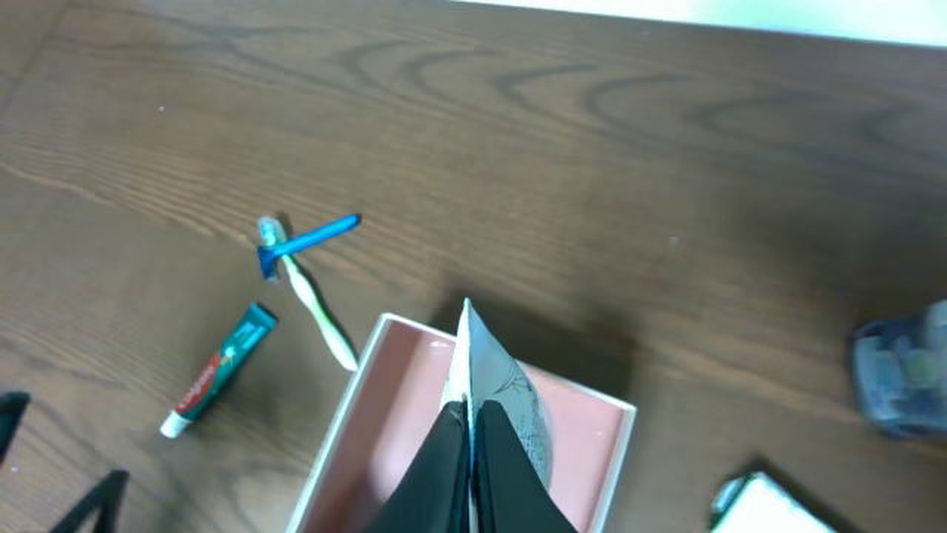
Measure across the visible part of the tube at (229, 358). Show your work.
True span ≈ 14.6 cm
Edges: (171, 437), (265, 311)
Span in the image = √((265 − 171)² + (437 − 311)²) = 157 px
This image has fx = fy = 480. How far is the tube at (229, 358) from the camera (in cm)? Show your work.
Distance from the camera = focal length × true span ÷ span in the image = 480 × 14.6 ÷ 157 = 44.6 cm
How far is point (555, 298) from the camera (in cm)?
43.6
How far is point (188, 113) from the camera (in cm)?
60.5
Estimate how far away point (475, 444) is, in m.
0.080
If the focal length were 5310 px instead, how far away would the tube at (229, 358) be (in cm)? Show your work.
Distance from the camera = focal length × true span ÷ span in the image = 5310 × 14.6 ÷ 157 = 493.8 cm
